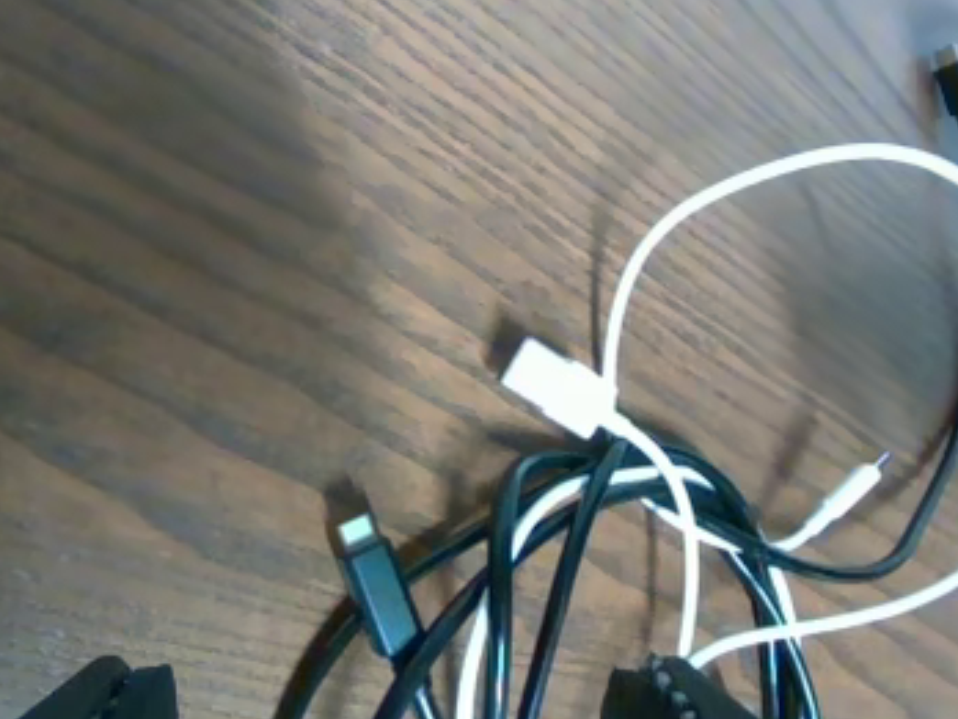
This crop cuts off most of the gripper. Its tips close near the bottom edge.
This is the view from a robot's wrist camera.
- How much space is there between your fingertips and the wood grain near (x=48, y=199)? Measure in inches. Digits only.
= 4.2
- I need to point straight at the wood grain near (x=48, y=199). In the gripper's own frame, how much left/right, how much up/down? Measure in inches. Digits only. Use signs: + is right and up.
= -2.3, 1.3
